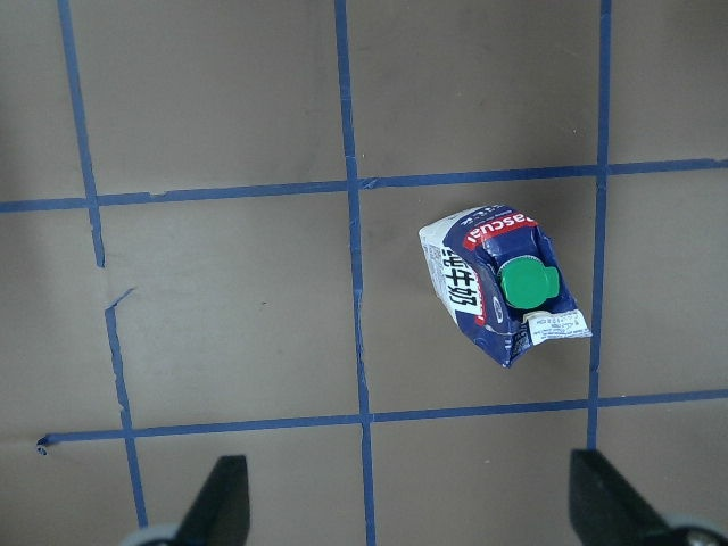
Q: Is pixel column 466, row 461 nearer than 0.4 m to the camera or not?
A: No
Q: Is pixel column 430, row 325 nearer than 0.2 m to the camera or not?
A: No
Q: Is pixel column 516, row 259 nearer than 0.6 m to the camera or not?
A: Yes
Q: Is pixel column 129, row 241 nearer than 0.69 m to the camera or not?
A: Yes
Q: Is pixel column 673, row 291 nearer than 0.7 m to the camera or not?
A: Yes
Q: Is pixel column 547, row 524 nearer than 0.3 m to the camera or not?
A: No
